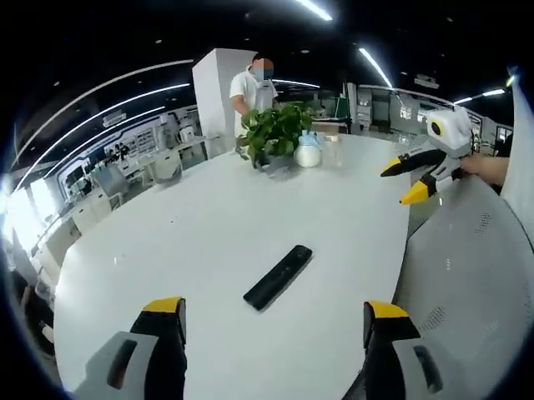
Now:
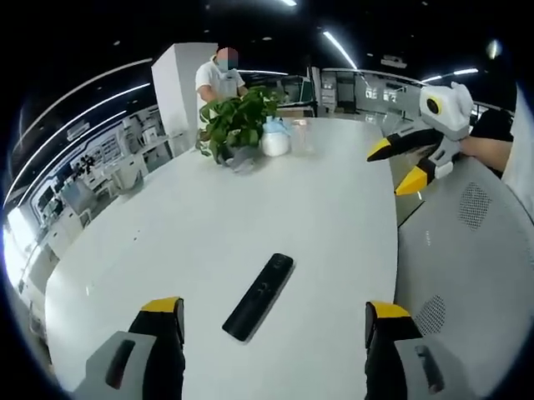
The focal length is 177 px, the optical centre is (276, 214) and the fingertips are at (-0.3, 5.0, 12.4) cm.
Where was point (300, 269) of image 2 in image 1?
[318, 260]
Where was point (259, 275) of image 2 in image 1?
[282, 260]
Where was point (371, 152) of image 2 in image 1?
[384, 169]
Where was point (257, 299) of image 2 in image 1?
[277, 278]
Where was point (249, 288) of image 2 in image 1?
[271, 269]
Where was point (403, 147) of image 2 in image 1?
[412, 165]
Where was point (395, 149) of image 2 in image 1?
[405, 167]
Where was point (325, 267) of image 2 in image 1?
[338, 262]
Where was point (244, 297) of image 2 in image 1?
[265, 275]
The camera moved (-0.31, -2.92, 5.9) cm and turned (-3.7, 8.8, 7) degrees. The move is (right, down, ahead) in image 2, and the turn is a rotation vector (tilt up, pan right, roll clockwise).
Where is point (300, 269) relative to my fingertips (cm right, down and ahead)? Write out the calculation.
In image 1: (318, 260)
Lens distortion: small
Corrected for the turn = (318, 260) rotated by (3.7, -8.8, -7) degrees = (294, 243)
Disparity in y = 243 - 269 = -26 px
Pixels from centre = 243 - 214 = 29 px
Depth = (focal length × move down - pixels from centre × move ahead) / disparity = (177 × (-2.92) - 29 × 5.9) / (-26) = (-516.84 - 171.1) / (-26) = -687.94 / (-26) = 26.5 cm
Right of the camera ≈ 3.8 cm
Down from the camera ≈ 8.7 cm
From the fingertips = (right, down, depth) - fingertips = (3.8, 8.7, 26.5) - (-0.3, 5.0, 12.4) = (4.1, 3.7, 14.1) cm
If I closed now, would that point be between the fingertips? no
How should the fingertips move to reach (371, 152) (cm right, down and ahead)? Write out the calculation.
In image 1: (384, 169)
Lens distortion: too large to triangulate
Estimated depth ≈ 22.7 cm
Right of the camera ≈ 14.3 cm
Down from the camera ≈ -9.2 cm
From the fingertips = (right, down, depth) - fingertips = (14.3, -9.2, 22.7) - (-0.3, 5.0, 12.4) = (14.6, -14.2, 10.3) cm
If I closed now, would that point be between the fingertips? no
